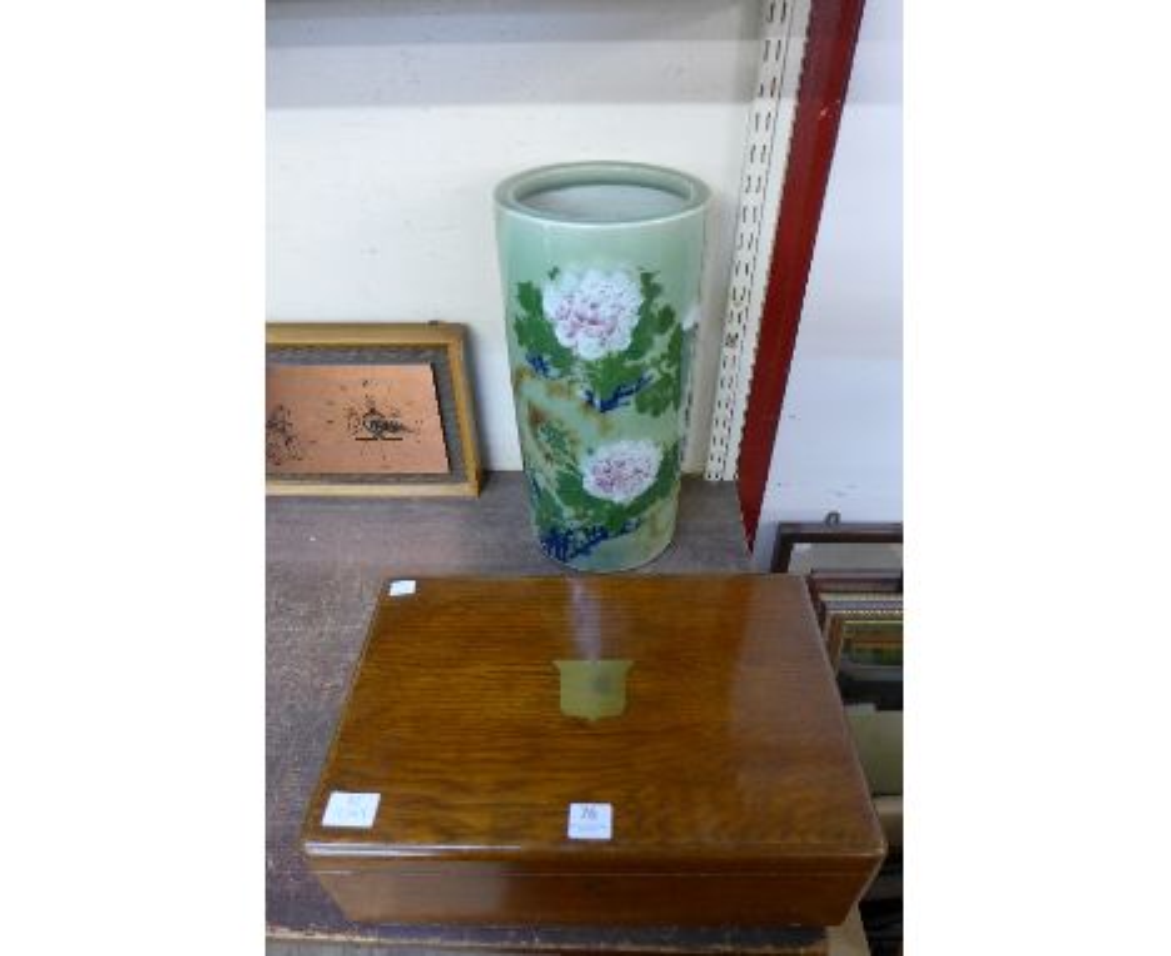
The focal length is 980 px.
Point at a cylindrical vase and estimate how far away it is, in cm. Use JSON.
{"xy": [601, 349], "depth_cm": 105.2}
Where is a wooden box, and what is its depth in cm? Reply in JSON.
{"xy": [594, 757], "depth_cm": 91.9}
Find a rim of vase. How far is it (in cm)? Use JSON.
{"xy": [601, 176], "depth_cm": 113.4}
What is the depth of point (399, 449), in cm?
136.2
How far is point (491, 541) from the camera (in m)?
1.324
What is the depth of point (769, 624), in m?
1.041
